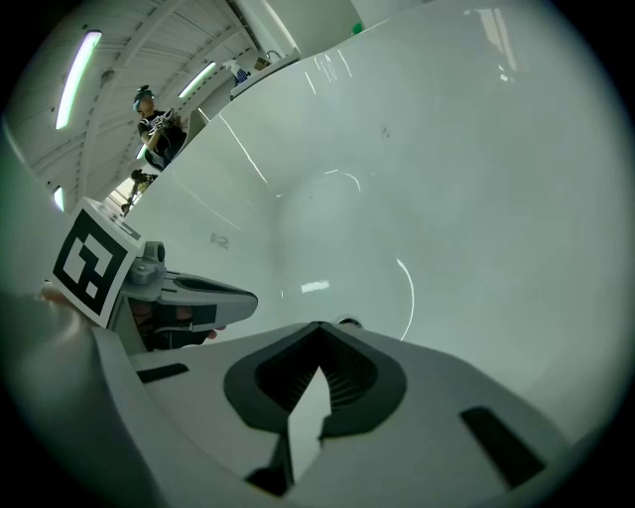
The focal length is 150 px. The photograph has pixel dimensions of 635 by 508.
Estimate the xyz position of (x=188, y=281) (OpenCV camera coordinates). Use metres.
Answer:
(-0.151, 0.033, 0.139)

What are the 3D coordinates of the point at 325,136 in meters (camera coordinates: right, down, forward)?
(0.029, -0.487, 0.536)

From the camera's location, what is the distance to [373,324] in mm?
286

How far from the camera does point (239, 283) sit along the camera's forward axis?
0.382 m

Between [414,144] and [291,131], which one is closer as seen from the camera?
[414,144]

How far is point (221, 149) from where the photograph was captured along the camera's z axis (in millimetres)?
515

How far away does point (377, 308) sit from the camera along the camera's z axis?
0.973ft

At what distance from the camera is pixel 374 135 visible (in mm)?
301

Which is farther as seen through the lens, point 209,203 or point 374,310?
point 209,203

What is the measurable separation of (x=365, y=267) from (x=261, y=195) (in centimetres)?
55.0

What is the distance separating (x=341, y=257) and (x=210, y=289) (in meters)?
0.315

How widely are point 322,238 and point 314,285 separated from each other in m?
0.149

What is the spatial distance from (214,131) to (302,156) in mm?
436

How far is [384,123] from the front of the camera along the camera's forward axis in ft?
0.783

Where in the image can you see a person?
(153, 123)

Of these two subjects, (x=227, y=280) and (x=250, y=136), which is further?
(x=250, y=136)

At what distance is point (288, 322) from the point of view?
384mm

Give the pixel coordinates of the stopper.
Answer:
(349,323)

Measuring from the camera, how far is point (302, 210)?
58.3 cm
